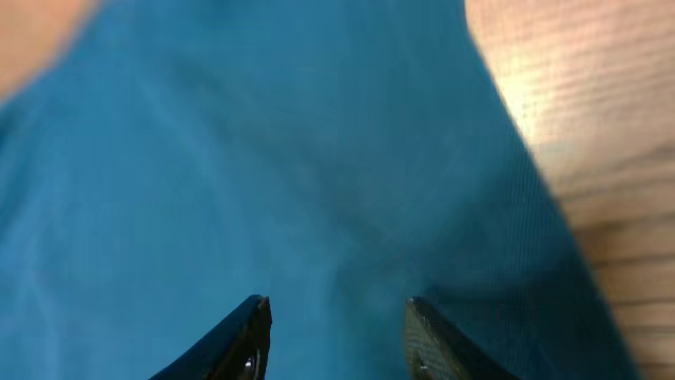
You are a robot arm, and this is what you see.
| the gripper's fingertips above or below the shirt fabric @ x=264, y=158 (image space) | below |
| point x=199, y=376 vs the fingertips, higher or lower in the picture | lower |
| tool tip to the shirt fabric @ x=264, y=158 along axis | 0.086 metres |
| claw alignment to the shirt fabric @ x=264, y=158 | left by 0.035 metres, then up by 0.015 metres |
